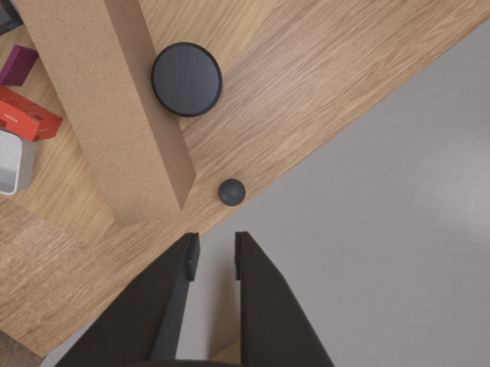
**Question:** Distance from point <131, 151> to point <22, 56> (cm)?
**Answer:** 22.2

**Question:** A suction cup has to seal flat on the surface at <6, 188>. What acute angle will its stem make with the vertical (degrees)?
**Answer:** 87

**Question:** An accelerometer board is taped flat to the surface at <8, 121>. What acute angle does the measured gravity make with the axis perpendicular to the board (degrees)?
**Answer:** 0

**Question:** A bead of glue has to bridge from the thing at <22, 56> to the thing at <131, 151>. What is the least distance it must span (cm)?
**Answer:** 7.8

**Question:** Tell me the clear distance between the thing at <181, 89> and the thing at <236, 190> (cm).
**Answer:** 10.3

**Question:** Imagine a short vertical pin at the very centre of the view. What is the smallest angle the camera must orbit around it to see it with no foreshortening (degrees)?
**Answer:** 72

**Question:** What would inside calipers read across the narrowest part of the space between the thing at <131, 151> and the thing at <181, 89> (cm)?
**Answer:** 0.5

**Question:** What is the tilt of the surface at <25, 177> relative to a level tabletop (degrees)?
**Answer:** 90

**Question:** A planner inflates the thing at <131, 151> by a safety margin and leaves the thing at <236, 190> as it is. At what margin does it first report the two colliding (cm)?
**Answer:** 3.8

